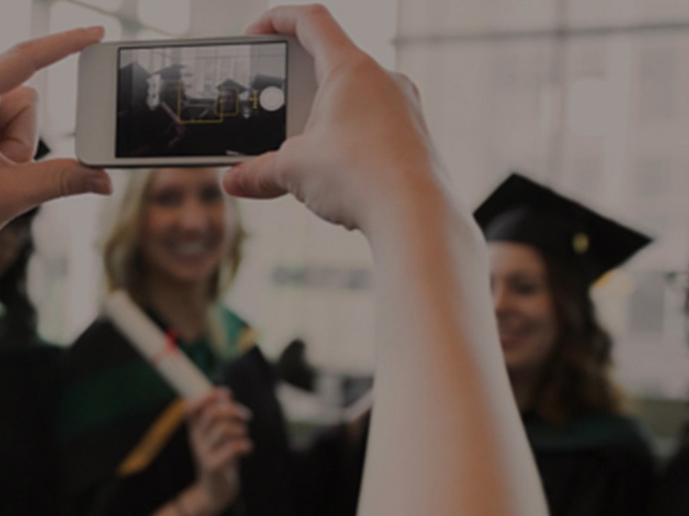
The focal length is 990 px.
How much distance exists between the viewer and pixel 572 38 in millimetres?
5155

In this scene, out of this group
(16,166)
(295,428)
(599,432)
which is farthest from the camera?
(295,428)

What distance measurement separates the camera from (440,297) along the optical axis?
419 mm

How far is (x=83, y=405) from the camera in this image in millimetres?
2670

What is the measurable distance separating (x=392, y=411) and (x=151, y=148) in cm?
49

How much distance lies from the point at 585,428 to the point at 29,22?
3271mm

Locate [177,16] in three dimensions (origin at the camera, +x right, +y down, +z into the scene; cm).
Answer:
(-92, -133, 548)

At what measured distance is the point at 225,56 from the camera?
2.62 ft

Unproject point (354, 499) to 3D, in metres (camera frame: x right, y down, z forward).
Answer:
(0.03, 0.66, 2.68)

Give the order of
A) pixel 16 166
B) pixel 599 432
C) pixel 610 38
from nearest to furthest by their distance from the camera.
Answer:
pixel 16 166, pixel 599 432, pixel 610 38

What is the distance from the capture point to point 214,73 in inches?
32.0

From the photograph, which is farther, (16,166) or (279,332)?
(279,332)

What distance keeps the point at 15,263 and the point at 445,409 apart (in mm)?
2486

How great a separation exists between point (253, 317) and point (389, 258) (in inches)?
201

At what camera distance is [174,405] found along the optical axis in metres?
2.67

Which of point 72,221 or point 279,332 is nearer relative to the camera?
point 72,221

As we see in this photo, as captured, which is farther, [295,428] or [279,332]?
[279,332]

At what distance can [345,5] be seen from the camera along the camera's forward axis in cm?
564

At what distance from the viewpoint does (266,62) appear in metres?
0.79

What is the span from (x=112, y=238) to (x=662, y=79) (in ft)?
10.4

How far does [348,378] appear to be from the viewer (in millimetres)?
5001

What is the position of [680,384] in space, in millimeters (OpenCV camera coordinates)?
(1510, 570, 4463)

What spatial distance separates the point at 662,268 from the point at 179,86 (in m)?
4.25
